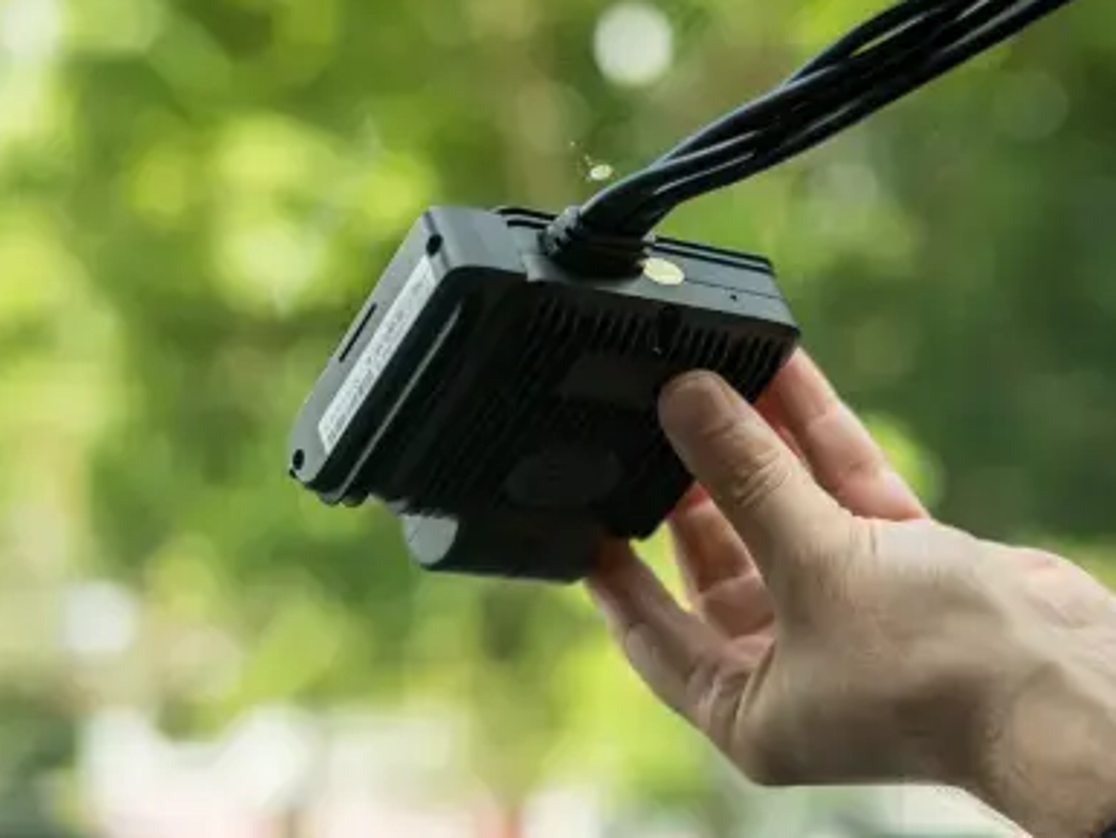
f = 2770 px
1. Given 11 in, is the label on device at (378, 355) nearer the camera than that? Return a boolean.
false
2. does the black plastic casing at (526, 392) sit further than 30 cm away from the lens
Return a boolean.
true
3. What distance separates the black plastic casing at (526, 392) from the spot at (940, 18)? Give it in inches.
Roughly 5 in.
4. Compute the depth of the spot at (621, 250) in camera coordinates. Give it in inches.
Approximately 24 in.
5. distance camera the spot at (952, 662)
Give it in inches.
23 in.
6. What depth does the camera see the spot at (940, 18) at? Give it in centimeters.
The spot at (940, 18) sits about 60 cm away.
